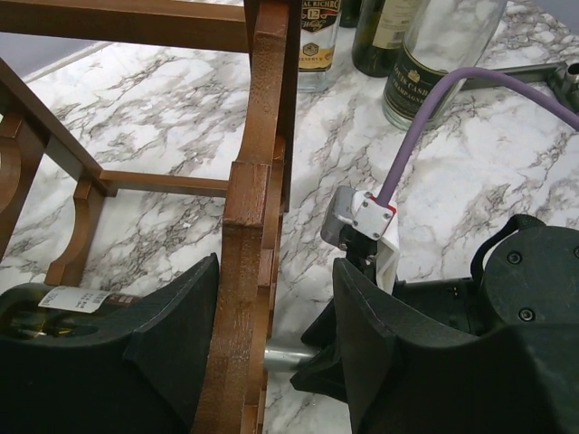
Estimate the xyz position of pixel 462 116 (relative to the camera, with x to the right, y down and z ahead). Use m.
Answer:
(0.230, -0.142, 0.476)

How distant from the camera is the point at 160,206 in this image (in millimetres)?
412

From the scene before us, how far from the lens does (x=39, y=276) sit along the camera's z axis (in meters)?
0.377

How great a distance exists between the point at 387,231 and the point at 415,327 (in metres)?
0.140

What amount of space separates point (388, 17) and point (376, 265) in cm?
32.8

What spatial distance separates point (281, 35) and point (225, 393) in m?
0.153

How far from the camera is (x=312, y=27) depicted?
38.3 centimetres

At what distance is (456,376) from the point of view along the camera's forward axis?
0.158 feet

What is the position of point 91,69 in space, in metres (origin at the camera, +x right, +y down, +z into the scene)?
(-0.278, -0.211, 0.485)

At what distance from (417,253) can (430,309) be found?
173 mm

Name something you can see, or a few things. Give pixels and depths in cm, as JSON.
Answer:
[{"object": "rack rail", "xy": [246, 298], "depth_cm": 13.7}]

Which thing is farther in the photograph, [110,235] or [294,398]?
[110,235]

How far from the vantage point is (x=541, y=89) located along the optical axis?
496 mm

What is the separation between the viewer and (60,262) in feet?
1.164

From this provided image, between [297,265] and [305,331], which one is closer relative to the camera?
[305,331]

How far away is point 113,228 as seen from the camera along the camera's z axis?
40.0 centimetres

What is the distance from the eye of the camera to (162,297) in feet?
0.327

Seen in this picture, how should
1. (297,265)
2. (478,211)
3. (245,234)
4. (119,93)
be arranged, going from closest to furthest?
1. (245,234)
2. (297,265)
3. (478,211)
4. (119,93)
